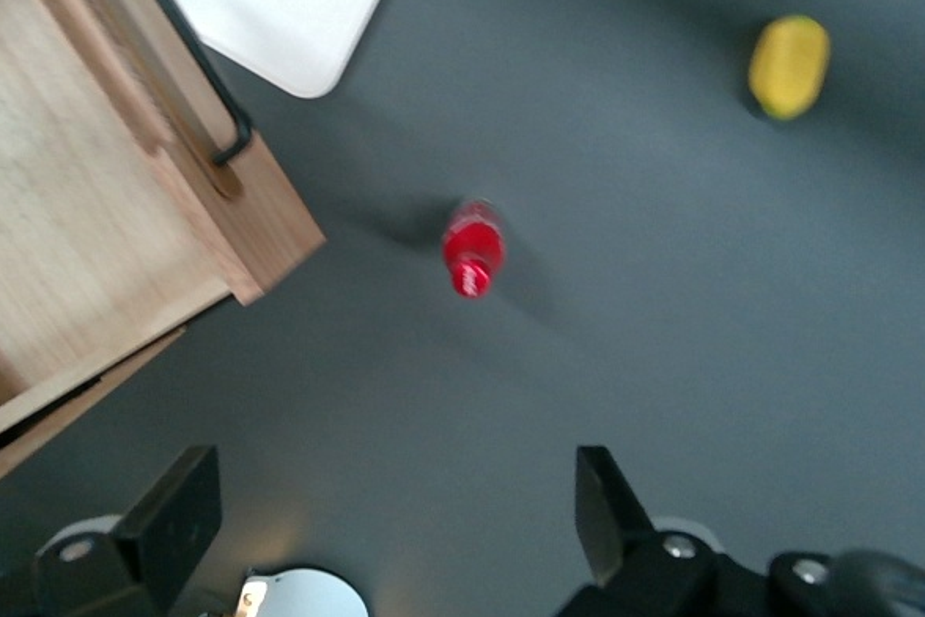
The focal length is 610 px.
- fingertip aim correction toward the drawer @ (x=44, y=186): left by 26.3cm and up by 6.2cm
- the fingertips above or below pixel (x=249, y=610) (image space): above
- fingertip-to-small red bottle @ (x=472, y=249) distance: 32.9cm
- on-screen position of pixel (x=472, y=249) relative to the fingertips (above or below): above
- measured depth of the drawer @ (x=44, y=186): 42.3cm
